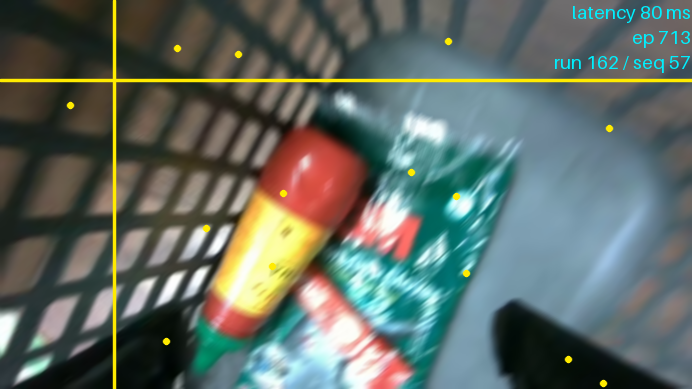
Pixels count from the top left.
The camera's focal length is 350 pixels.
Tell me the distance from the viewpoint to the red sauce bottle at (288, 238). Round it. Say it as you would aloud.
twenty-two centimetres
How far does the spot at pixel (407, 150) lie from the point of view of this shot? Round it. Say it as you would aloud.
twenty-five centimetres
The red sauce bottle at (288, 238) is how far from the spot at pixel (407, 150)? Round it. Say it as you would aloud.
ten centimetres
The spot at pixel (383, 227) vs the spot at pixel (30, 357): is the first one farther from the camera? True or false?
true
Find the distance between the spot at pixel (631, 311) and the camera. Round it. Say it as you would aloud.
twenty-two centimetres
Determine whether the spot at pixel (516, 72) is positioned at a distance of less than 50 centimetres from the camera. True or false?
true
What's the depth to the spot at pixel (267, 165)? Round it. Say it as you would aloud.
twenty-three centimetres
